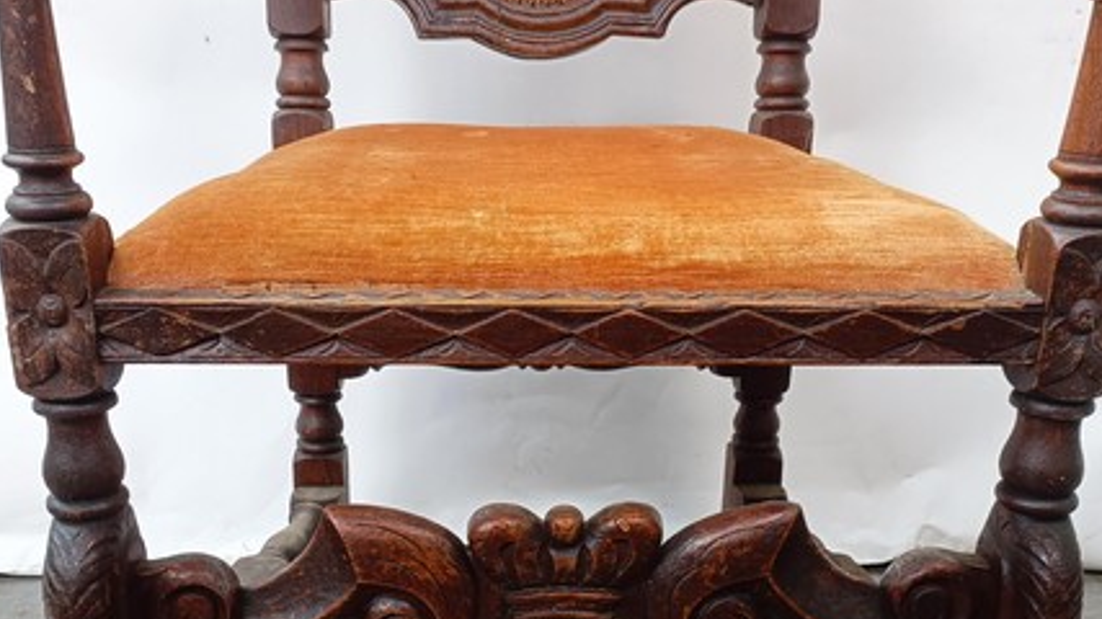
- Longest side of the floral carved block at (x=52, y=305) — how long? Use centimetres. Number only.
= 9.2
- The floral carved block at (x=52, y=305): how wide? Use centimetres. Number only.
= 4.5
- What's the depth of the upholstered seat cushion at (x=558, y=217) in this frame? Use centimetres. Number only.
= 109.8
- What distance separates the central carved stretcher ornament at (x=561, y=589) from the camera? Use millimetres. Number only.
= 1164
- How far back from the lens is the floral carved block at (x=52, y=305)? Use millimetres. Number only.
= 1078
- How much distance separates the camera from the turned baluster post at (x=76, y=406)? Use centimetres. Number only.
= 110.6
